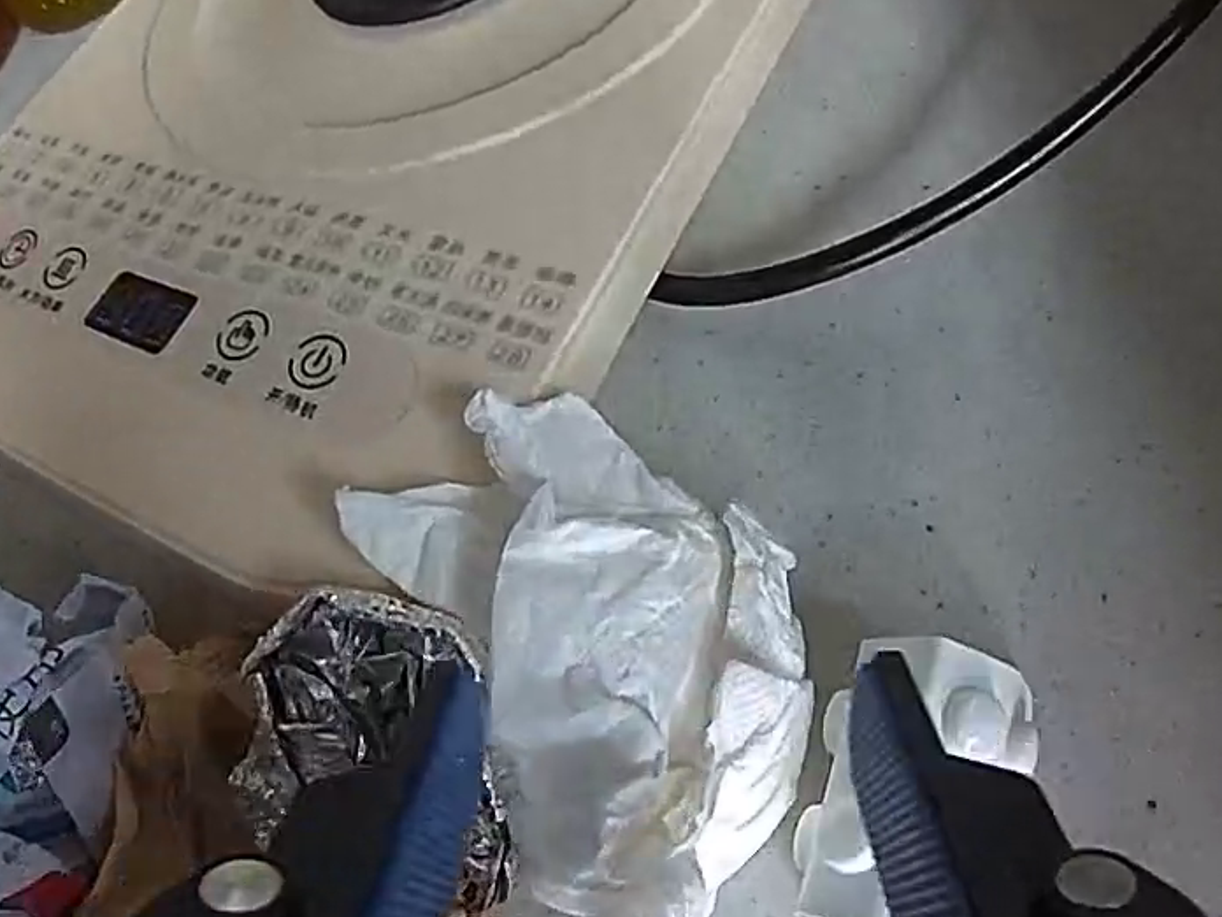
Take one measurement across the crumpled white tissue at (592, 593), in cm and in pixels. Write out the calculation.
Actual size ≈ 7.6 cm
Edges: (492, 392), (731, 874)
Size in the image = √((731 − 492)² + (874 − 392)²) = 538 px
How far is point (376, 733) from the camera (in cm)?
13.0
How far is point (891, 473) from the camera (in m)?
0.181
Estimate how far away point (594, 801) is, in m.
0.129
